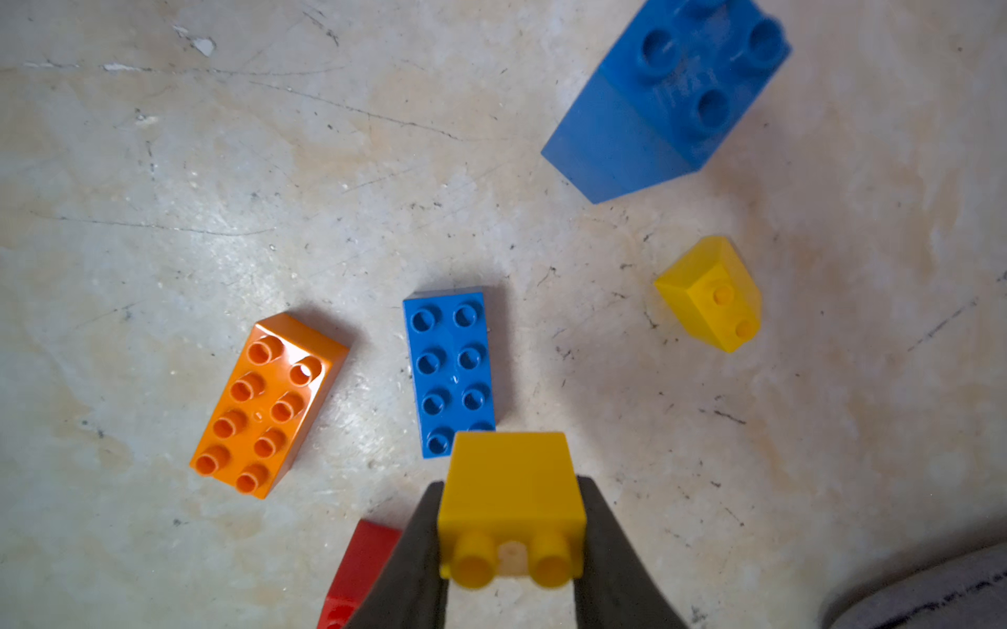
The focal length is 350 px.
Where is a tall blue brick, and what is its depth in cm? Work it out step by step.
Position in the image: (670, 98)
Endpoints: (608, 53), (723, 141)
Span in pixels = √((723 - 608)² + (141 - 53)²) = 145 px
Physical span ≈ 3.3 cm
Distance = focal length · physical span / span in pixels = 350 · 3.3 / 145 = 8.0 cm
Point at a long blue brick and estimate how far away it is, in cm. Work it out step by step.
Position in the image: (450, 370)
Endpoints: (413, 377), (490, 367)
Span in pixels = √((490 - 413)² + (377 - 367)²) = 78 px
Physical span ≈ 3.1 cm
Distance = focal length · physical span / span in pixels = 350 · 3.1 / 78 = 13.9 cm
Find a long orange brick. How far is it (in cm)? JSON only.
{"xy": [266, 402], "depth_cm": 14.1}
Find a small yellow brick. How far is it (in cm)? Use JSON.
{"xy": [506, 468], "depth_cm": 9.0}
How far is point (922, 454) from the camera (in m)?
0.19
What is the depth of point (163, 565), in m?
0.17
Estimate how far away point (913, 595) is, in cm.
18.7
